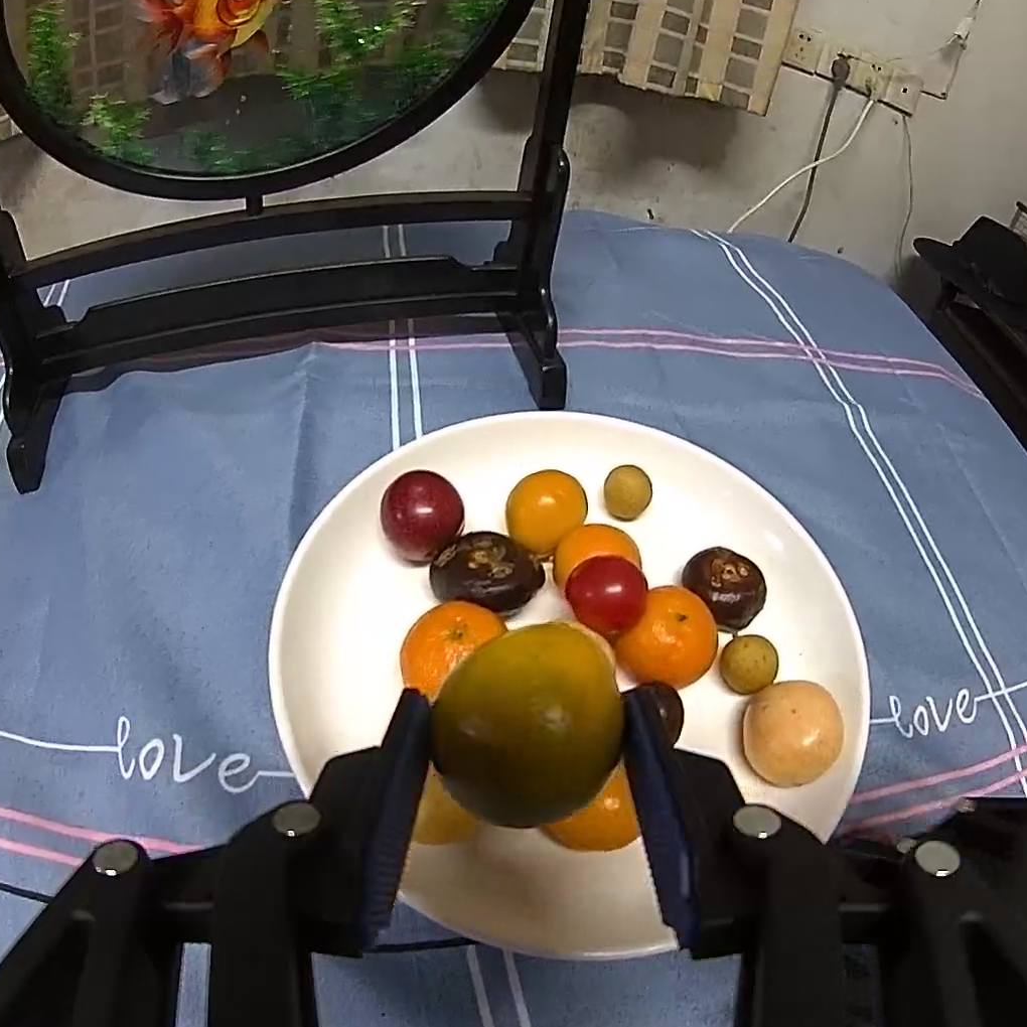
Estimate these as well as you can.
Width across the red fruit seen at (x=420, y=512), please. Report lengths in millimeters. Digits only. 36
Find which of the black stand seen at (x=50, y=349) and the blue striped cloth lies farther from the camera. black stand
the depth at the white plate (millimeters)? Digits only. 196
